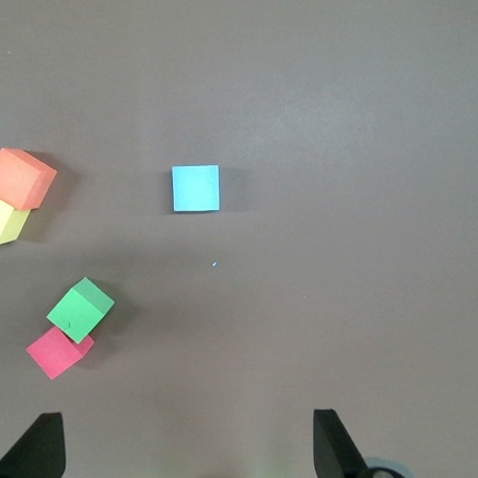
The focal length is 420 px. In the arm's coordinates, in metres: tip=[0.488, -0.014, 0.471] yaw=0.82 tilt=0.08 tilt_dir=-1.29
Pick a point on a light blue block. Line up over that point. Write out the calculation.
Light blue block: pixel (196, 183)
Spot straight below the gripper: (219, 245)
Error right in the image ≈ -0.029 m
Error up in the image ≈ 0.091 m
Image right, in the arm's axes = (cos(yaw), sin(yaw)) = (cos(0.82), sin(0.82)) = (0.682, 0.731)
Image up, in the arm's axes = (-sin(yaw), cos(yaw)) = (-0.731, 0.682)
Move = error right × image right + error up × image up = -0.029 × (0.682, 0.731) + 0.091 × (-0.731, 0.682) = (-0.086, 0.041) m
Goal = tip + move = (0.488, -0.014) + (-0.086, 0.041) = (0.402, 0.027) m
Distance to move = √((-0.086)² + 0.041²) = 0.095 m
Lined up before the move (within 0.02 m)? 0.095 ≥ 0.02, so no
